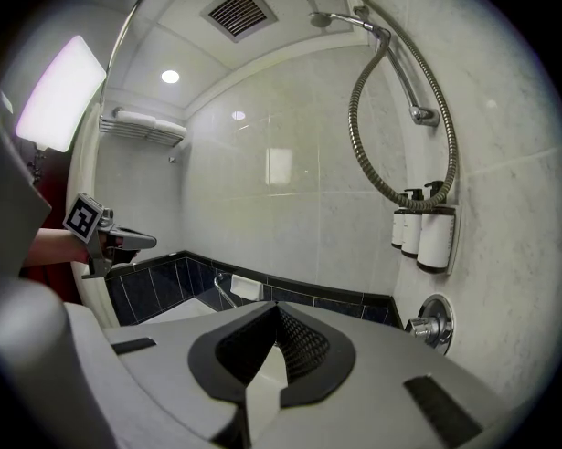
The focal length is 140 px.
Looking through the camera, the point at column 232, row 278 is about 79.7 centimetres away.
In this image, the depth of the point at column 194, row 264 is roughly 103.2 centimetres.
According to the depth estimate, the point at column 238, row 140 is 69.8 centimetres from the camera.
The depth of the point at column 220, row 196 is 79.5 centimetres.
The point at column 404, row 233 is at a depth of 27.9 centimetres.
